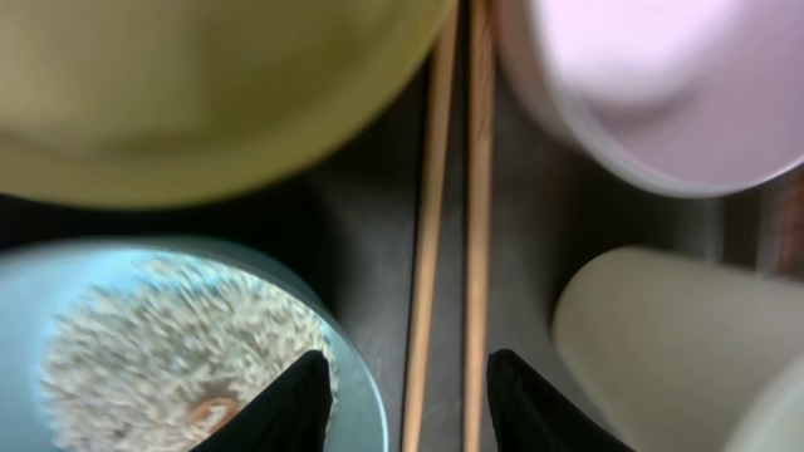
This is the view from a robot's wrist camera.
Prompt: How much further along its pointing direction must the tool tip go to reach the level of the light blue bowl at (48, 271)? Answer in a sentence.
Response: I'd say 2.8 cm.

Prompt: How much further along its pointing direction must the tool tip go to reach the level of the yellow plate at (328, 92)? Answer in a sentence.
Response: I'd say 5.9 cm.

Prompt: In this wrist-cam shot, is the light blue bowl on the left or the right side of the fingers? Tell me briefly.
Response: Going by the photo, left.

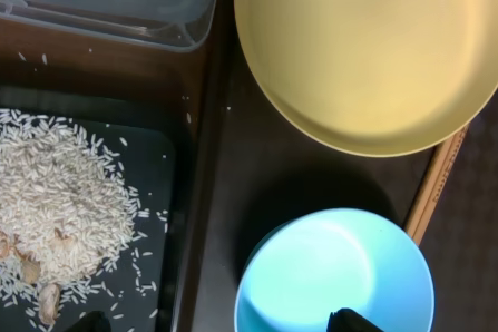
Prompt: How much further along its pointing direction must the tool tip go to reach the level of the yellow plate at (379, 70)? Answer in a sentence.
Response: I'd say 18.4 cm.

Prompt: How much further along its pointing direction must the tool tip go to reach the level of the light blue bowl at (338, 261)? Answer in a sentence.
Response: I'd say 13.5 cm.

Prompt: In this wrist-cam shot, is the yellow plate on the left or the right side of the fingers? Tell me briefly.
Response: Going by the photo, right.

